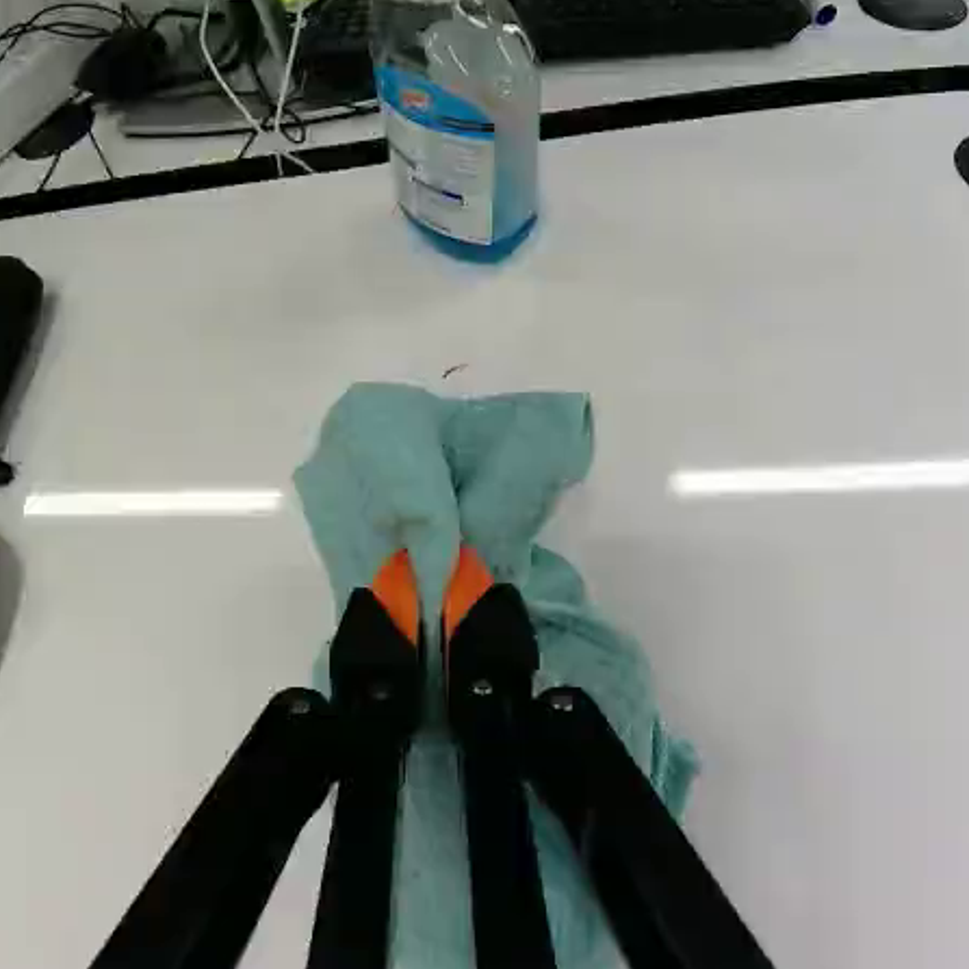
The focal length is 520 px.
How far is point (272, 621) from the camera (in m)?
0.298
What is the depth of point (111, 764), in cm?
27.7
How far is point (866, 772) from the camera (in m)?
0.229
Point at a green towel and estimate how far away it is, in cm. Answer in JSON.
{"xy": [508, 445], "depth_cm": 16.3}
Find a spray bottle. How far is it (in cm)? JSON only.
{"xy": [458, 135], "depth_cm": 30.3}
